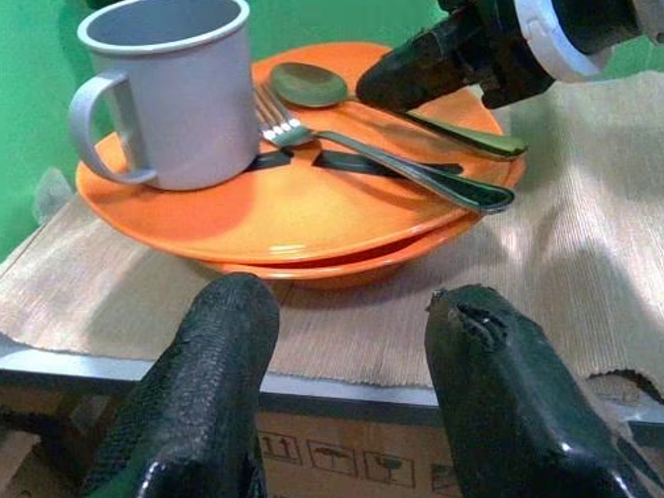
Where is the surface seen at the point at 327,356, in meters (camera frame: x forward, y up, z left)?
(0.258, -0.052, 0.002)

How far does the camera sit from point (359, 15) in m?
0.452

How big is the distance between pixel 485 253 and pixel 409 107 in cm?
8.8

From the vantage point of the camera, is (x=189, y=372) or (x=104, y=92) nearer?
(x=189, y=372)

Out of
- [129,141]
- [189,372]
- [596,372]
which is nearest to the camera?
[189,372]

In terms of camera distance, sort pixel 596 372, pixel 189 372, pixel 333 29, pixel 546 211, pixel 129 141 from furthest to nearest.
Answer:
pixel 333 29 → pixel 546 211 → pixel 129 141 → pixel 596 372 → pixel 189 372

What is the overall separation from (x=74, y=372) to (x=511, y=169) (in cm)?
24.5

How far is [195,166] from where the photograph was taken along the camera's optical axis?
0.269 metres

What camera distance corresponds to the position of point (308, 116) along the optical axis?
1.106 feet

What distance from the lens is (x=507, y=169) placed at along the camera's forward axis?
255mm

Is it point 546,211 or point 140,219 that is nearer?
point 140,219

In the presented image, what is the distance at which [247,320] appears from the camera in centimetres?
8.2

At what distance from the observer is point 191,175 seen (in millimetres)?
271

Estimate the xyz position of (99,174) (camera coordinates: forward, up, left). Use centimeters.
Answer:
(23.9, 3.4, 10.6)

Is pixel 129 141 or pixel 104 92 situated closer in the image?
pixel 104 92

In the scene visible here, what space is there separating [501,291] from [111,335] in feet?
0.685

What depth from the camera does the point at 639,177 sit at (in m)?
0.333

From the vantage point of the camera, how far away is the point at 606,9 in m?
0.195

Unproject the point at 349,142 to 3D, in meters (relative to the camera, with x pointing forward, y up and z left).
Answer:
(0.278, 0.054, -0.009)

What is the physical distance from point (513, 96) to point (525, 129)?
15.9cm

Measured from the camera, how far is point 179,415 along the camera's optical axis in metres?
0.061

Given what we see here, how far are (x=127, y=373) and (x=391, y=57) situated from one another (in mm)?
211

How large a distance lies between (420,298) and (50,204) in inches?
11.88
